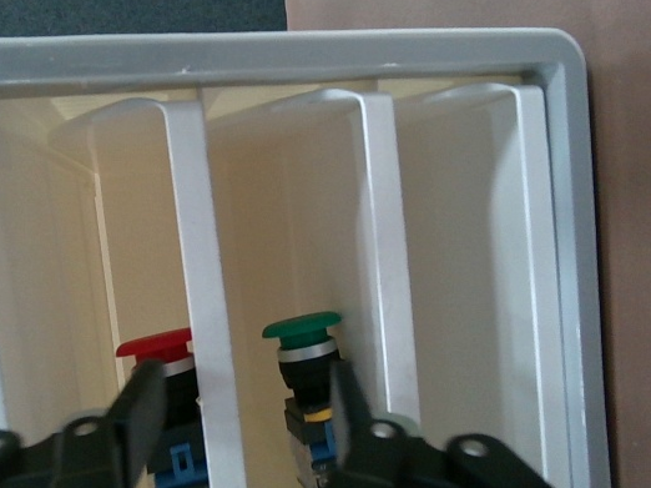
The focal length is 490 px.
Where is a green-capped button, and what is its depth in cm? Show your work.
Pixel: (303, 331)
Edges: (277, 338), (338, 322)
Span in the image = sqrt((338 - 277)^2 + (338 - 322)^2) = 63 px
Actual span ≈ 3.0 cm
Depth = focal length * actual span / span in the image = 490 * 3.0 / 63 = 23.3 cm
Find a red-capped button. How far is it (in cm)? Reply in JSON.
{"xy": [167, 345], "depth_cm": 18.5}
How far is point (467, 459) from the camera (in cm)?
10.2
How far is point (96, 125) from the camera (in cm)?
18.0
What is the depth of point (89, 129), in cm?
18.9
